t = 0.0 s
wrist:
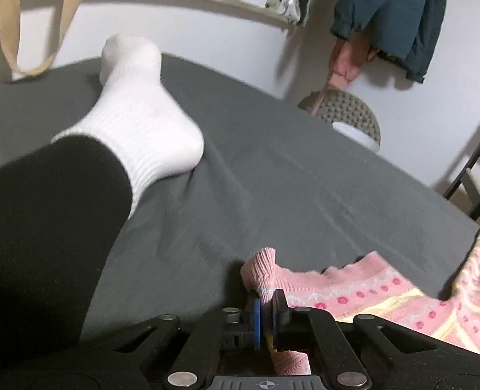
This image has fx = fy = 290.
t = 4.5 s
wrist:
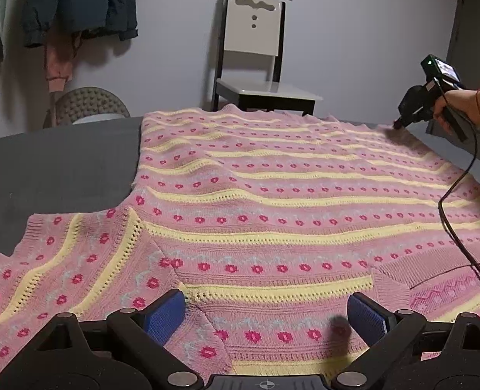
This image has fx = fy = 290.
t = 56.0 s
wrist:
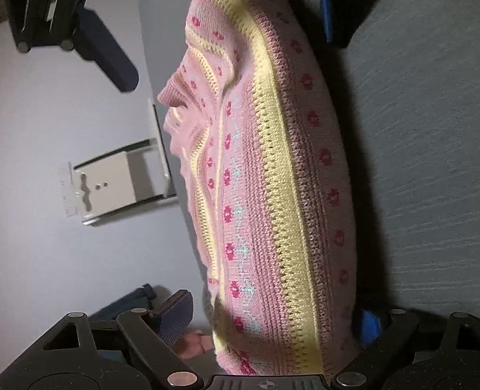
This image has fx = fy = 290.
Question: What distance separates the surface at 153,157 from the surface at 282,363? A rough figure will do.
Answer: 163 centimeters.

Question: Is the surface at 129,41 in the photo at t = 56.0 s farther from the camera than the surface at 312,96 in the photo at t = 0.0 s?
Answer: Yes.

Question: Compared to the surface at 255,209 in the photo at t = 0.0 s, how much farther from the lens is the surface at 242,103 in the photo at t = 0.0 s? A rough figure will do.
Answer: 17 centimeters.

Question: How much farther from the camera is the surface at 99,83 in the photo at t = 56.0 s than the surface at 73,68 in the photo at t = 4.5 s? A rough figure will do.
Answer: 46 centimeters.

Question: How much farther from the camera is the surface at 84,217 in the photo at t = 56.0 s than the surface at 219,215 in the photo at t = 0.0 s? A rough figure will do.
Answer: 123 centimeters.

